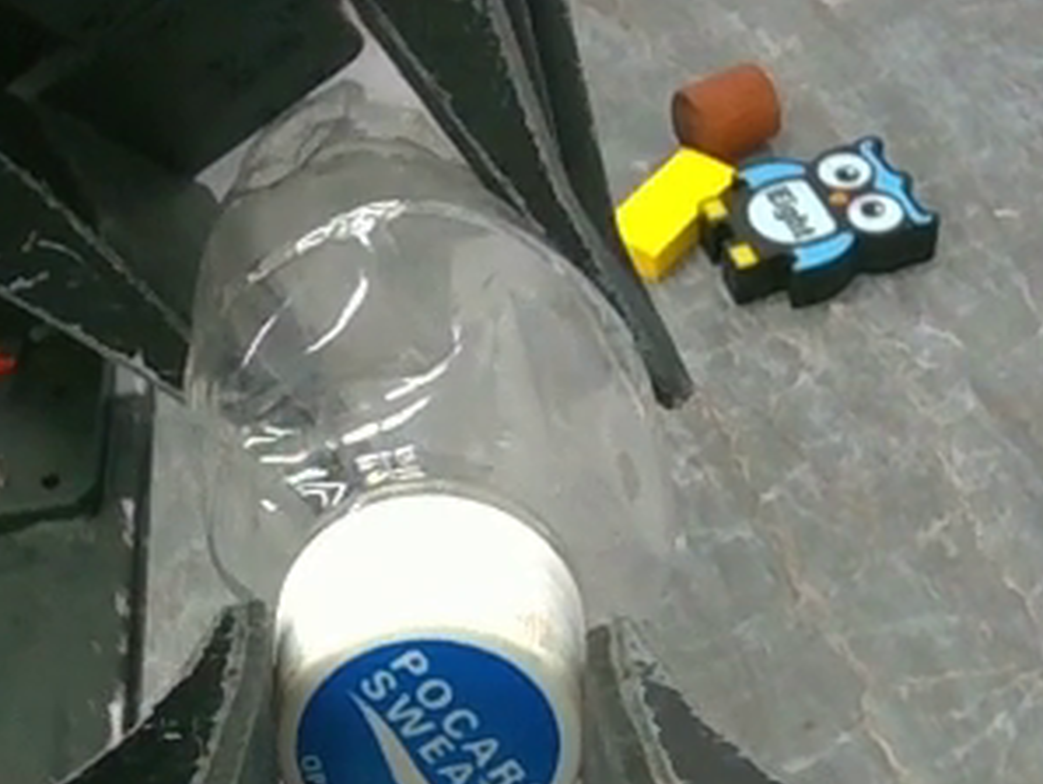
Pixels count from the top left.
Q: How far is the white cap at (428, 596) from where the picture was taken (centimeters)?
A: I'd say 13.5 cm.
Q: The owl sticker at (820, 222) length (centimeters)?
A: I'd guess 7.1 cm.
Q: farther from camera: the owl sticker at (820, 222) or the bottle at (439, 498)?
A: Farther: the owl sticker
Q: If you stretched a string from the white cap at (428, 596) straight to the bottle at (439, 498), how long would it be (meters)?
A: approx 0.015 m
